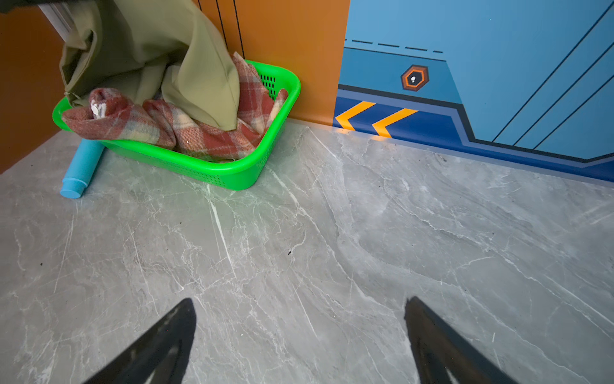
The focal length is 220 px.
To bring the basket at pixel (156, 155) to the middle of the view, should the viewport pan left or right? left
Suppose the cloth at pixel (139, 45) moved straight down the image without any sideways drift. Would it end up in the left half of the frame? yes
